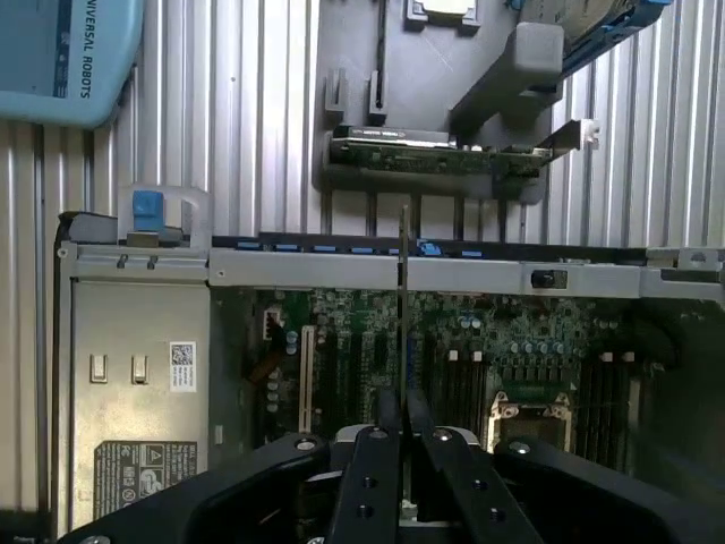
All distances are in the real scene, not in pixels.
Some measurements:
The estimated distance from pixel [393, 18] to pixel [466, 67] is 7.5 centimetres.
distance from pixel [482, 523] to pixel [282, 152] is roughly 35.5 centimetres
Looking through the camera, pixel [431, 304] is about 38.1 centimetres away.
